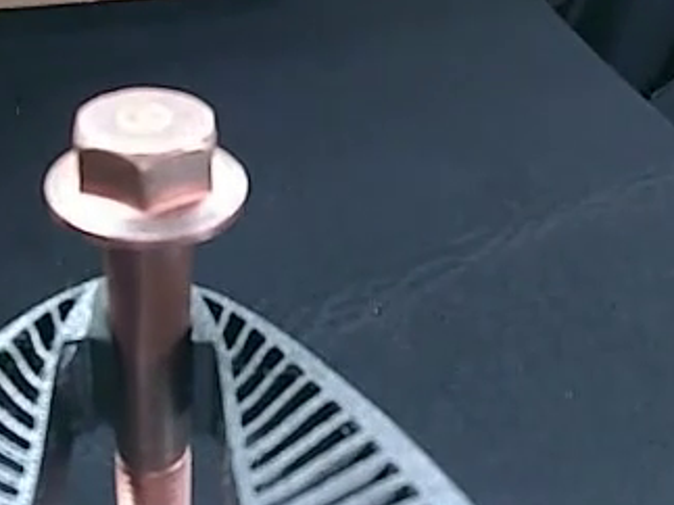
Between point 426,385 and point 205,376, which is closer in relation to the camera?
point 205,376

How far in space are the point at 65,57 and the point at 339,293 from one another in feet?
0.50

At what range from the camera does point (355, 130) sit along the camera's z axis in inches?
17.76

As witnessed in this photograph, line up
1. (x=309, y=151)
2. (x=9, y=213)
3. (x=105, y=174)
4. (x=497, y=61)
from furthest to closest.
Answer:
(x=497, y=61) → (x=309, y=151) → (x=9, y=213) → (x=105, y=174)

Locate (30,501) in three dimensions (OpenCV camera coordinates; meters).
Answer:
(-0.029, 0.024, 0.089)

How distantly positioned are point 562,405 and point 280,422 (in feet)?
1.06

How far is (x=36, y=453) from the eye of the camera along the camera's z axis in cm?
9.5

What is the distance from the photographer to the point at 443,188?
1.497 ft

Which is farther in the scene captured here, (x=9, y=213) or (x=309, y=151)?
(x=309, y=151)

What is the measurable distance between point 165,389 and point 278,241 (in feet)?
0.88

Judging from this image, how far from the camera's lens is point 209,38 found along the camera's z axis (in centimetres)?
44.1

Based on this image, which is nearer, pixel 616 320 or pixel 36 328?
pixel 36 328

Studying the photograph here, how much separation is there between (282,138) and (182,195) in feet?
1.06

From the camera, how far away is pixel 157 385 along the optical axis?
4.68 inches

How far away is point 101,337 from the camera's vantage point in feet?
0.39

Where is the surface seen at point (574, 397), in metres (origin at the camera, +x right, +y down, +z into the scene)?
(0.098, 0.059, 0.414)

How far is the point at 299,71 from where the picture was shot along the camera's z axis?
45.7cm

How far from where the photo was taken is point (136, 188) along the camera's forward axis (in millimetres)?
101

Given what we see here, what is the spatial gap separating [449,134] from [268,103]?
0.332 ft

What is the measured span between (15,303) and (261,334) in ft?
0.75

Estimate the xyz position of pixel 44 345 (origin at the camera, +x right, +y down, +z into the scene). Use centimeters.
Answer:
(-3.5, 1.1, 11.3)

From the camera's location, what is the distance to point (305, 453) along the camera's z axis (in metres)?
0.10

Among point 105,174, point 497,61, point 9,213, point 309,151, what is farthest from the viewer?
point 497,61
